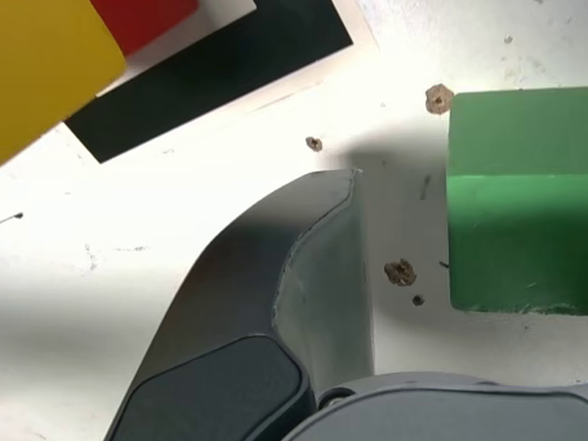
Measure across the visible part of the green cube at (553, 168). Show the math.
Real size ≈ 5.4 cm
Edge pixels: (553, 89), (553, 312)
Size in the image = 312 − 89 = 223 px
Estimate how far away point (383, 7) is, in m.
0.12
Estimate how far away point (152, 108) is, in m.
0.15
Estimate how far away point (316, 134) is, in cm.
14.6
